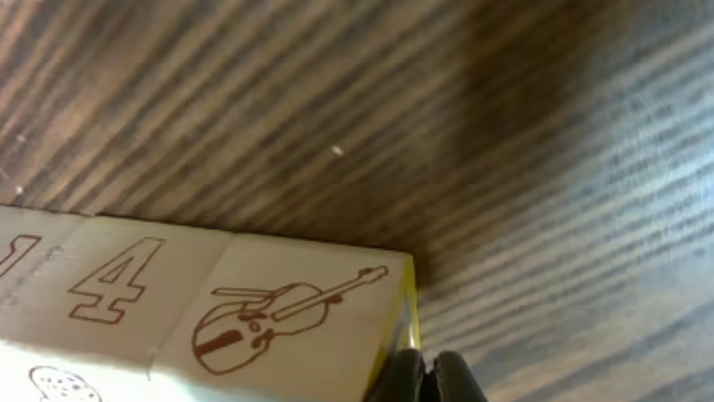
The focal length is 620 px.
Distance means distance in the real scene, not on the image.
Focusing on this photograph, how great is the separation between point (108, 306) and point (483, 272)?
0.193 ft

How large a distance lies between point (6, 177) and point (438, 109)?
84 millimetres

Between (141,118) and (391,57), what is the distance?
4.3 cm

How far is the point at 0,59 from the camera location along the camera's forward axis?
0.101m

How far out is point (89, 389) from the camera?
0.321 feet

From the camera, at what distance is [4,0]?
93 millimetres

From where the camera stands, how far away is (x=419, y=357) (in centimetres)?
9.1

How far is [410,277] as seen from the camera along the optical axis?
10.0 centimetres

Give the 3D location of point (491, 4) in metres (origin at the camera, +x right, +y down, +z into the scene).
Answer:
(0.016, -0.023, 0.071)

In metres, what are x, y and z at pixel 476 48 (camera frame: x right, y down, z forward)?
(0.015, -0.019, 0.075)

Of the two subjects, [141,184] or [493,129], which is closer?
[493,129]

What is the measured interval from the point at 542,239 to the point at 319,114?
0.125 ft

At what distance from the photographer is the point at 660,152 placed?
76 millimetres

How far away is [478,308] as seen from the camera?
0.341 ft

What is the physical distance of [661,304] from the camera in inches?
3.59

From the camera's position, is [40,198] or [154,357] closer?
[154,357]

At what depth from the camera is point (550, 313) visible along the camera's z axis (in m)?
0.100

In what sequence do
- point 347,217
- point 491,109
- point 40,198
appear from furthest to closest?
point 40,198 → point 347,217 → point 491,109

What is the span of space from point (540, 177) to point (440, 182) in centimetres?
1.5

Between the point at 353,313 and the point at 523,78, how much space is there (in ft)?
0.138

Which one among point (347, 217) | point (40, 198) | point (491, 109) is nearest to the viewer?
point (491, 109)

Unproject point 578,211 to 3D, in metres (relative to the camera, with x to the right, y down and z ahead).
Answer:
(0.032, 0.002, 0.085)

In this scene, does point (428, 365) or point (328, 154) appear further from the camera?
point (428, 365)
